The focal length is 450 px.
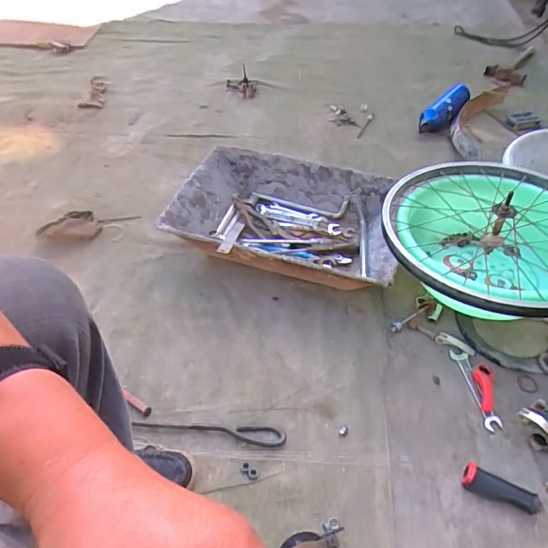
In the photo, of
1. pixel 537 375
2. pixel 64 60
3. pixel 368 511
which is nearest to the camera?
pixel 368 511

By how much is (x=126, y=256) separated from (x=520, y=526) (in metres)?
0.865

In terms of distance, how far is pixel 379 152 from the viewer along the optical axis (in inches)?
45.16

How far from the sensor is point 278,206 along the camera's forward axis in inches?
41.36

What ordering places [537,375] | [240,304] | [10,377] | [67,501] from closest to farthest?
[67,501], [10,377], [537,375], [240,304]

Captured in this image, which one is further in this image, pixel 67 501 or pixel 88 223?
pixel 88 223

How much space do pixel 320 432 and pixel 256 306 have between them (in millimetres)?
285

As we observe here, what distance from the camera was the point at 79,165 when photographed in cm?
122.4

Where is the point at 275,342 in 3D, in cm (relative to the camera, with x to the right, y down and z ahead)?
(0.3, 12.9, 84.5)

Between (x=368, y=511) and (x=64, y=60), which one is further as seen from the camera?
(x=64, y=60)

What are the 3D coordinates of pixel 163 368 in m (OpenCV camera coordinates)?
(-0.200, 0.173, 0.817)

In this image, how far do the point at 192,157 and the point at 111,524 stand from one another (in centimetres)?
112.3

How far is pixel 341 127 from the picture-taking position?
4.008ft

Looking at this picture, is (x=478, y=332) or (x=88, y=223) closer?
(x=478, y=332)

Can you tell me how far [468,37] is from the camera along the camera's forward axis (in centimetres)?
140.4

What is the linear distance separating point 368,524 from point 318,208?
2.125 ft

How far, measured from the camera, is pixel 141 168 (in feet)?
4.013

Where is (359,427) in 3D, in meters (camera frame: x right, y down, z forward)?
(0.140, 0.250, 0.734)

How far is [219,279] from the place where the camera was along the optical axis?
940mm

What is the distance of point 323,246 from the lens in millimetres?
944

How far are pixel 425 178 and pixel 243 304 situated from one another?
44.6 centimetres

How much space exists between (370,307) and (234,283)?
0.281 m

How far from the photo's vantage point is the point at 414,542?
621 millimetres
